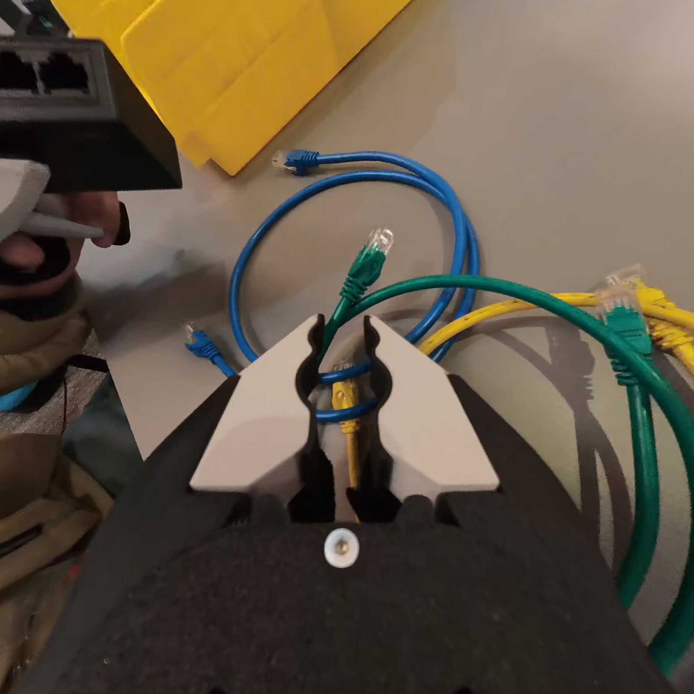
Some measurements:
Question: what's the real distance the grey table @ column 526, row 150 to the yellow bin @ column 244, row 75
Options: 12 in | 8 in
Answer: 8 in

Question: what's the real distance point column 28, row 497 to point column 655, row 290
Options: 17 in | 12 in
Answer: 17 in

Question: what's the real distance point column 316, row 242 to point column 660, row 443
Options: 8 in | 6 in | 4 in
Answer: 8 in

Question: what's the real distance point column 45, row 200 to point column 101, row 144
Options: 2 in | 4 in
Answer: 4 in

